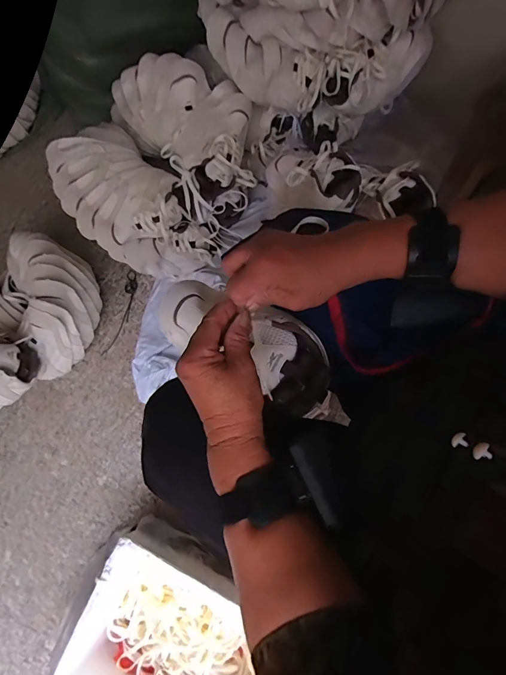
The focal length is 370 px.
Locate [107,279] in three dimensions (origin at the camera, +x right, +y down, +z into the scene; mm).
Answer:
(-390, -157, 1004)

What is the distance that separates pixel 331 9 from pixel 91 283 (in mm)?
737

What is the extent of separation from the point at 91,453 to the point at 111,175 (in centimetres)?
61.7

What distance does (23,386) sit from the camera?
0.786 meters

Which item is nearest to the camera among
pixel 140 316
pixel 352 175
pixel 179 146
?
pixel 352 175

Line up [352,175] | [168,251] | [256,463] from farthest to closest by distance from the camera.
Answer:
[168,251]
[352,175]
[256,463]

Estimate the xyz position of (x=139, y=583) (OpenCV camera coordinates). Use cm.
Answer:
(-21.6, 46.8, 70.9)

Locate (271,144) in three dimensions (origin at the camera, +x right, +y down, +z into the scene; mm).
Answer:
(45, -473, 914)

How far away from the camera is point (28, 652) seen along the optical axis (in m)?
0.760

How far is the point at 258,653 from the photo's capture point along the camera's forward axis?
240mm

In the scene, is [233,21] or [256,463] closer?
[256,463]

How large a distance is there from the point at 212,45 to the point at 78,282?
1.888 ft

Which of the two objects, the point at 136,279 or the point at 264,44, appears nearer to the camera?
the point at 264,44

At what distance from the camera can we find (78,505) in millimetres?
837

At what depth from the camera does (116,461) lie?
85.5 cm

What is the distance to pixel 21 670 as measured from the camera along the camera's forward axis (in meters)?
0.762

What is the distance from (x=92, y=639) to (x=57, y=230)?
0.986 meters

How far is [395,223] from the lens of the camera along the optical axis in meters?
0.312

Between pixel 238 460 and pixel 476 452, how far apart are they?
0.532ft

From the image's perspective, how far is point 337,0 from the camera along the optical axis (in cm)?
63.1

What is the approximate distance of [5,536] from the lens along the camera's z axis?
83.8 cm

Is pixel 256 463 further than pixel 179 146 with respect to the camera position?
No

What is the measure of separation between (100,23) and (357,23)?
0.523 m
